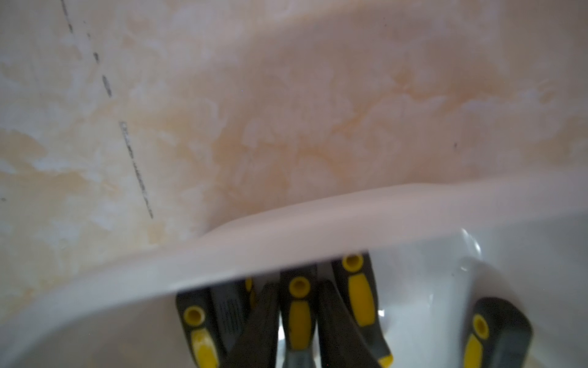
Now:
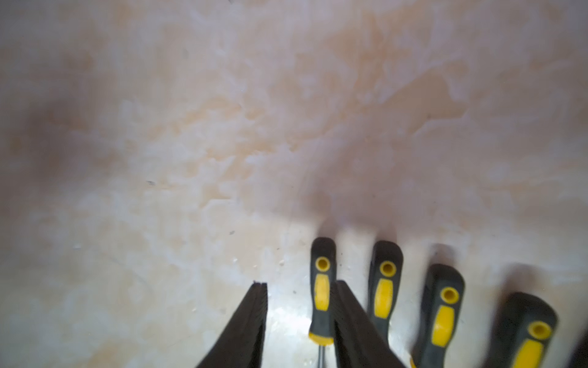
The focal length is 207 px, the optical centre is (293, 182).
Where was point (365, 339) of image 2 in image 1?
on the gripper
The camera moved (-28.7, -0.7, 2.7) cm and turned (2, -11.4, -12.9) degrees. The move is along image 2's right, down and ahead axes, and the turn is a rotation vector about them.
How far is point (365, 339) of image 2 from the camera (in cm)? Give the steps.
In image 1: it moves with the camera, so can't triangulate
Estimated depth ≈ 6.5 cm
